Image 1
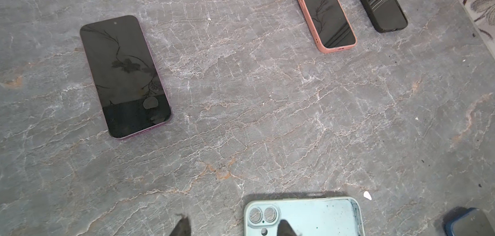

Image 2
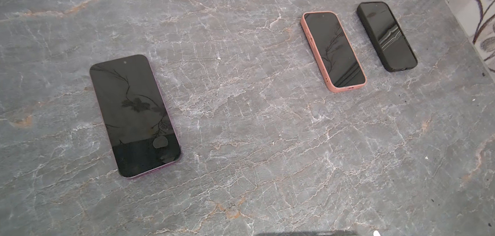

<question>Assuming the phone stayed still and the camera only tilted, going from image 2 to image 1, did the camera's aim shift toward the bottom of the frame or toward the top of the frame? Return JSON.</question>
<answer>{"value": "toward the bottom of the frame"}</answer>
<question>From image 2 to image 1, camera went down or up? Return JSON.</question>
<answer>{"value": "down"}</answer>
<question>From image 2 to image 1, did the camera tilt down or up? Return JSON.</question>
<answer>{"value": "down"}</answer>
